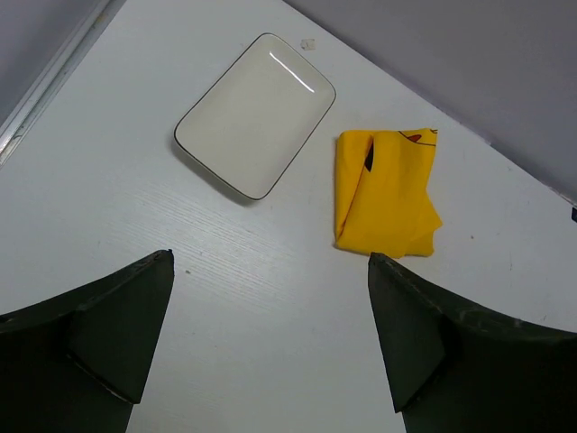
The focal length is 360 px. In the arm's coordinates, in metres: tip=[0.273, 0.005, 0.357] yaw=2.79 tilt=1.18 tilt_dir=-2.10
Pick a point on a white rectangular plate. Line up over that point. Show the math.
White rectangular plate: pixel (251, 124)
Spot straight below the gripper: (172, 295)
Error right in the image ~ 0.094 m
Error up in the image ~ 0.259 m
Image right, in the arm's axes = (cos(yaw), sin(yaw)) = (cos(2.79), sin(2.79)) = (-0.939, 0.344)
Image up, in the arm's axes = (-sin(yaw), cos(yaw)) = (-0.344, -0.939)
Move = error right * image right + error up * image up = 0.094 * (-0.939, 0.344) + 0.259 * (-0.344, -0.939) = (-0.177, -0.211) m
New position = tip + move = (0.273, 0.005) + (-0.177, -0.211) = (0.096, -0.206) m
Distance to move = sqrt((-0.177)**2 + (-0.211)**2) = 0.275 m
Lined up to begin with (within 0.02 m)? 0.275 >= 0.02, so no
